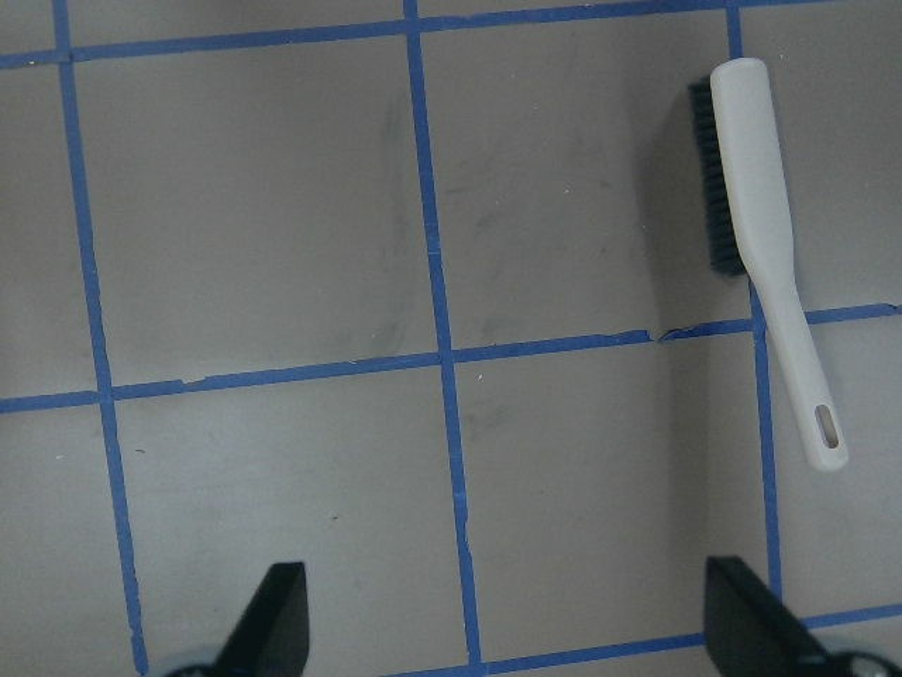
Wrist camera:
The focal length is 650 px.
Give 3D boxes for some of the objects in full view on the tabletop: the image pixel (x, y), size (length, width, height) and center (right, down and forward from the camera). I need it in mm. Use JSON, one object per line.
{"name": "white brush", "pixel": [749, 215], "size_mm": [266, 37, 91], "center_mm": [215, -53, 441]}

